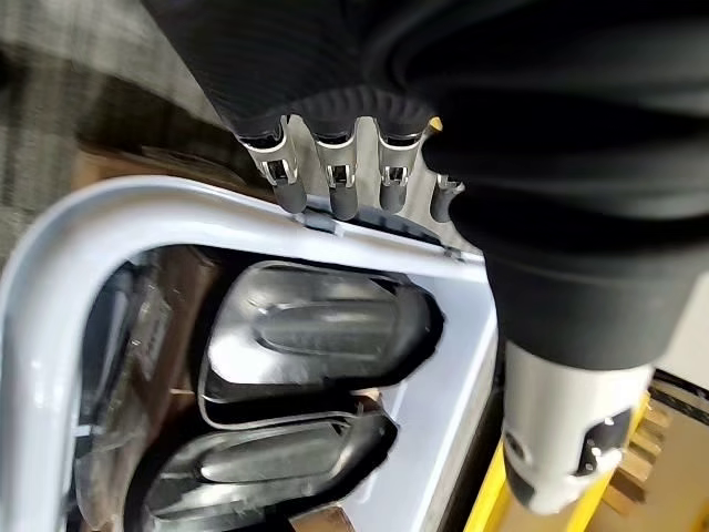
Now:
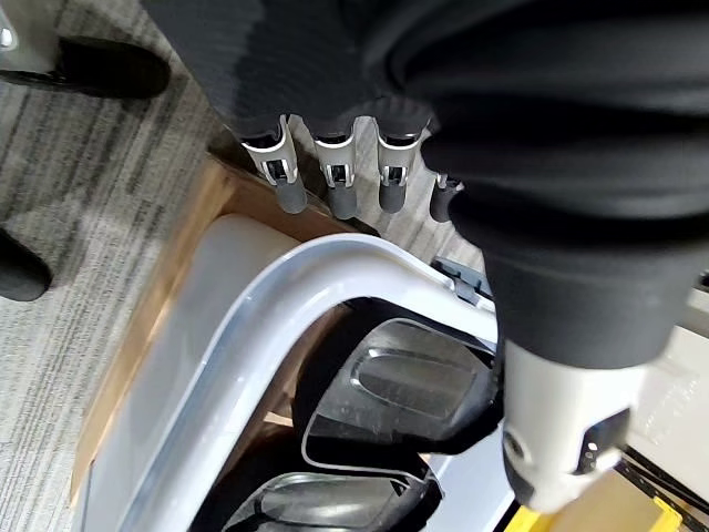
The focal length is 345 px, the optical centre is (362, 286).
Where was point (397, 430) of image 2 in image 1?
[327, 376]
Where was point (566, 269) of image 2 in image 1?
on the gripper
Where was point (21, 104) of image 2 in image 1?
out of view
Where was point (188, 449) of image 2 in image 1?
[10, 446]
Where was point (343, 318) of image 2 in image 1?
[217, 280]
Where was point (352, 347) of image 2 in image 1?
[222, 304]
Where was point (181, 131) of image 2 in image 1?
[39, 122]
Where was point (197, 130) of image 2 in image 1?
[59, 118]
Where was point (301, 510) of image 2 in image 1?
[241, 475]
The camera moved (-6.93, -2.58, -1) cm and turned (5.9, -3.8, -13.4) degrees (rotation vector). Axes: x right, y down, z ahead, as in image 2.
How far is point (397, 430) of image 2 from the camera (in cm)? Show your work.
In image 1: (327, 376)
Lens distortion: small
Corrected for the turn = (327, 376) rotated by (-5.9, 3.8, 13.4) degrees = (324, 406)
Parallax in x = 324 - 397 = -73 px
Pixels from centre = 324 - 362 = -38 px
Depth = (focal length · move right - pixels from centre · move ahead) / parallax = (345 · (-6.93) - (-38) · (-1)) / (-73) = (-2390.85 - 38) / (-73) = -2428.85 / (-73) = 33.3 cm
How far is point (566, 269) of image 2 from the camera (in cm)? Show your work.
In image 1: it moves with the camera, so can't triangulate
Depth by eye ≈ 5.4 cm
